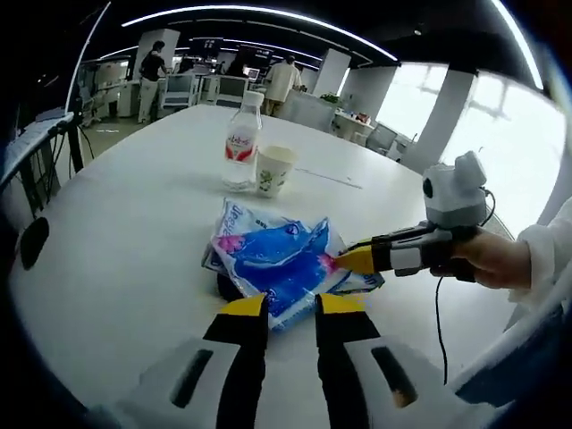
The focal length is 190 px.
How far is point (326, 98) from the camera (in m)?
3.139
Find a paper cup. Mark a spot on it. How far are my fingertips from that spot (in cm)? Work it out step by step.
Where the fingertips would meet: at (288, 285), depth ~ 12.4 cm
Paper cup: at (274, 160), depth ~ 29.3 cm
Ahead = object depth - fingertip depth = 29.3 - 12.4 = 16.9 cm
Right of the fingertips ~ -2.5 cm
Down from the fingertips ~ -13.4 cm
Straight-line distance = sqrt(ahead**2 + right**2 + down**2) = sqrt(16.9**2 + (-2.5)**2 + (-13.4)**2) = 21.7 cm
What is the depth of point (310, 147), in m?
0.668
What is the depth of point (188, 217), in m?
0.250
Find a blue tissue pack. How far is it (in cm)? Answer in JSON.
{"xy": [279, 256], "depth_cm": 17.2}
